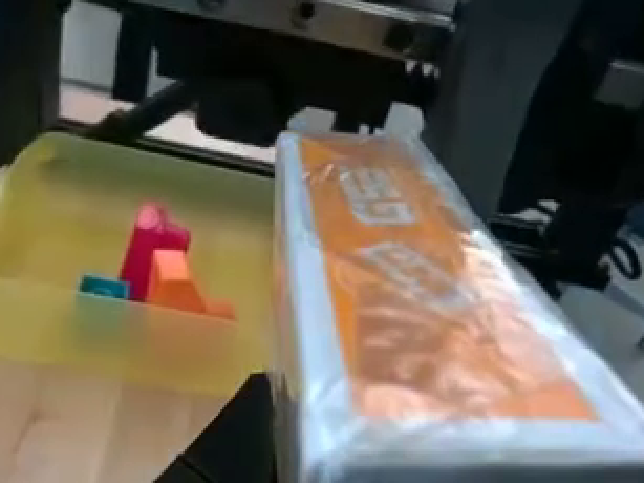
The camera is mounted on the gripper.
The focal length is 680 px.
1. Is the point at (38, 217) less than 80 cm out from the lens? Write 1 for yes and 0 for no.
1
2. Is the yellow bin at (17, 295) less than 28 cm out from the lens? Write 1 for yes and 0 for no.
0
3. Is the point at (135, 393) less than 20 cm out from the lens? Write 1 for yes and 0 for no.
0
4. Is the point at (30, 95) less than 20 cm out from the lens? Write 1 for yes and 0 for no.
1
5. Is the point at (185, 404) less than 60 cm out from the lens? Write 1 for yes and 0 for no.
1
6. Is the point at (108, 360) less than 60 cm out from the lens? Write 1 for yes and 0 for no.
1
